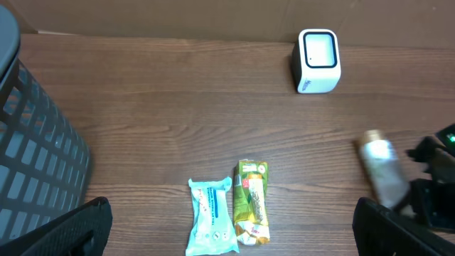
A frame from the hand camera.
### Find the offset of the teal packet at pixel (x=212, y=241) from the fingertip point, expressed in the gripper frame. Roughly is fine. Answer in a sentence.
Expressed in the hand's own frame, the displacement to the teal packet at pixel (x=212, y=241) is 3 cm to the left, 25 cm down and 18 cm forward.

### Check: the green packet at pixel (x=252, y=170) lies to the left of the end effector?
No.

### how much further does the gripper need to advance to be level with the green packet at pixel (x=252, y=170)
Roughly is fine. Answer in a sentence.
For the fingertips to be even with the green packet at pixel (x=252, y=170), the arm must advance 26 cm.

